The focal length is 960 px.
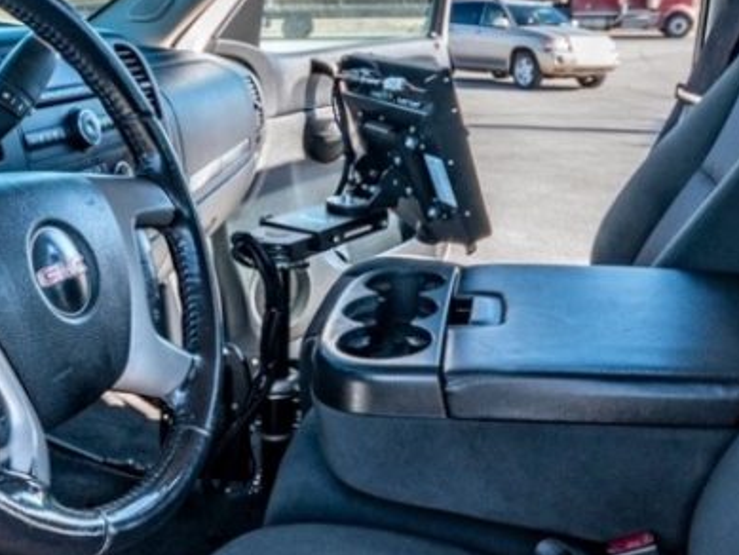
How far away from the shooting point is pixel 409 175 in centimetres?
221

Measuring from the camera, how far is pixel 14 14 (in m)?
1.02

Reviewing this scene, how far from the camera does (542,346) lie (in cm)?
116

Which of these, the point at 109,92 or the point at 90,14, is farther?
the point at 90,14

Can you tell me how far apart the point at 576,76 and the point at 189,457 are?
3233 mm

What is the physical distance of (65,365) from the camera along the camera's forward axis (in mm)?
982

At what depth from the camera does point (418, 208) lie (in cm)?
228

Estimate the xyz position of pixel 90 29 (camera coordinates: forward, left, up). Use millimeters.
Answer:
(1092, 303, 275)

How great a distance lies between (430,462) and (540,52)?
9.73 feet

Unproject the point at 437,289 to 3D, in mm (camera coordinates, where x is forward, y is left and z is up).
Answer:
(1352, -101, -17)

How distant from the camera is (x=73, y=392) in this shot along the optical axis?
100cm

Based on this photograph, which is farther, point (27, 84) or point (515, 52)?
point (515, 52)

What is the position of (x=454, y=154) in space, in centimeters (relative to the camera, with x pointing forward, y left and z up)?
(220, -20, 29)

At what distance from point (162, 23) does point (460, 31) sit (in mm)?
1263

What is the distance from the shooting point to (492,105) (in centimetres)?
359

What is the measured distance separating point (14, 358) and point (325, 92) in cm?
209

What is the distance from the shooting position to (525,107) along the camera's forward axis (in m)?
3.84

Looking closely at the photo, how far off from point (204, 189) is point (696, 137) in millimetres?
1019

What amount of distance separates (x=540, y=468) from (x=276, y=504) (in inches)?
12.5

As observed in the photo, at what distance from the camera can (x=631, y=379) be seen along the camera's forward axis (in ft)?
3.55

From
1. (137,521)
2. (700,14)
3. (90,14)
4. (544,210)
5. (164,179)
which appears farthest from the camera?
(544,210)

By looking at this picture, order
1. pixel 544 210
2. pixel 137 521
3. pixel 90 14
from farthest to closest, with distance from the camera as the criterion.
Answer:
1. pixel 544 210
2. pixel 90 14
3. pixel 137 521

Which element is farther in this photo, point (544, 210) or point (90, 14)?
point (544, 210)
